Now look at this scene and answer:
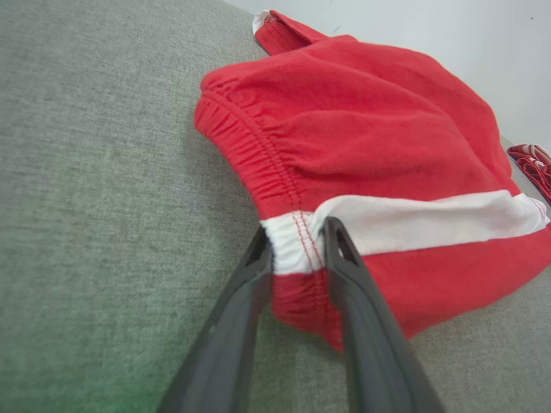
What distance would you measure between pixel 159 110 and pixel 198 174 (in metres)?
0.037

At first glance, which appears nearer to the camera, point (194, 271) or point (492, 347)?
point (194, 271)

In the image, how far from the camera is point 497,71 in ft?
1.929

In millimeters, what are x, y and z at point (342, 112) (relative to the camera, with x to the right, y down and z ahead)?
(28, -40, 117)

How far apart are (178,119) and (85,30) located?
0.233 feet

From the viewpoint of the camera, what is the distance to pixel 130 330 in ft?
0.267

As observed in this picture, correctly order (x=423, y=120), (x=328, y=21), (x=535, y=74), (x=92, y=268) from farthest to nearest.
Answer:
(x=535, y=74)
(x=328, y=21)
(x=423, y=120)
(x=92, y=268)

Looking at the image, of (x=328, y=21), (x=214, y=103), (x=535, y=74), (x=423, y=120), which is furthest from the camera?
(x=535, y=74)

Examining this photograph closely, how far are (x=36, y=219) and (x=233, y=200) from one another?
0.062m

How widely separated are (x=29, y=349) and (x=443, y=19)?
27.04 inches

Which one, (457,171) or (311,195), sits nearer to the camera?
(311,195)

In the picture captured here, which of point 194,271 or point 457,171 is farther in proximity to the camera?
point 457,171

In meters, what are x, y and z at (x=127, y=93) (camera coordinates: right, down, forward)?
(-0.065, -0.049, 0.124)

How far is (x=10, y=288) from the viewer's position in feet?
0.245

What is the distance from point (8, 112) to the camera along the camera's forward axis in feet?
0.321

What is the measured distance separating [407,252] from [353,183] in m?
0.042

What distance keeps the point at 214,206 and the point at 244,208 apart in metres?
0.012

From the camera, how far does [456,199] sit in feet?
0.462

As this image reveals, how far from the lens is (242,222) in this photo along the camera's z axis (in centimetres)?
11.4

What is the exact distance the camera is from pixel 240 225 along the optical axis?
0.112 m

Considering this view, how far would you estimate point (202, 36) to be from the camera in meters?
0.185

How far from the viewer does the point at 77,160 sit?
0.099m

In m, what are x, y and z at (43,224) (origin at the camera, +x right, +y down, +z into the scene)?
(-0.068, 0.005, 0.085)
